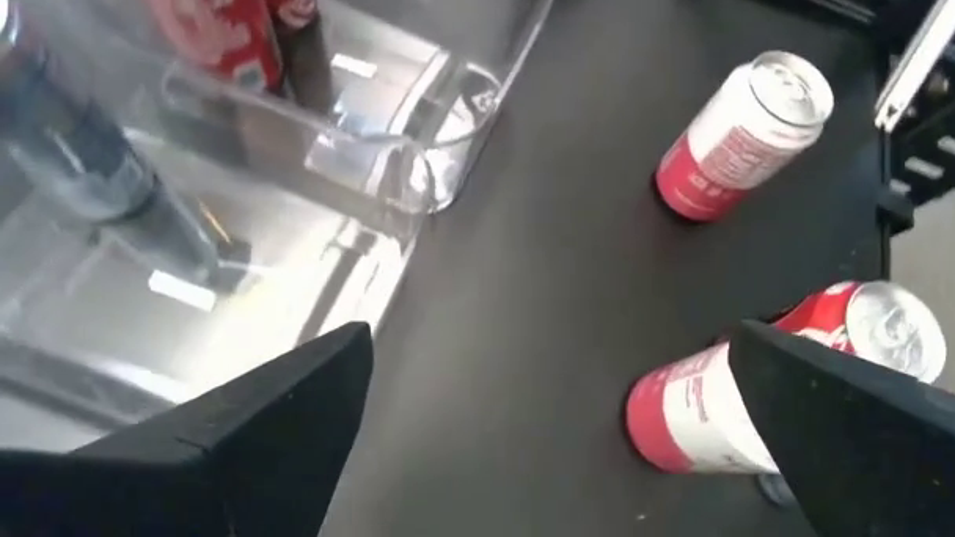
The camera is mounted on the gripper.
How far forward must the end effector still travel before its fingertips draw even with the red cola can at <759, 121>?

8.4 in

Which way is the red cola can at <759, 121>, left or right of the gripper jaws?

right

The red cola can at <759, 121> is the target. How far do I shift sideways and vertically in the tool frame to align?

right: 5.4 in, then up: 1.2 in

